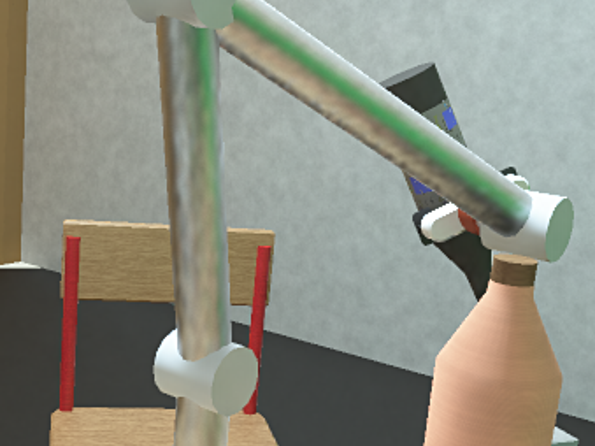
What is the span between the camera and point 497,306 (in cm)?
70.7

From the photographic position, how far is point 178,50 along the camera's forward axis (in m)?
0.771

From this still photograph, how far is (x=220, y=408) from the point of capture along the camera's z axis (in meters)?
0.852

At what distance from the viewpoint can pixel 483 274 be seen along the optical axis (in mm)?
1193
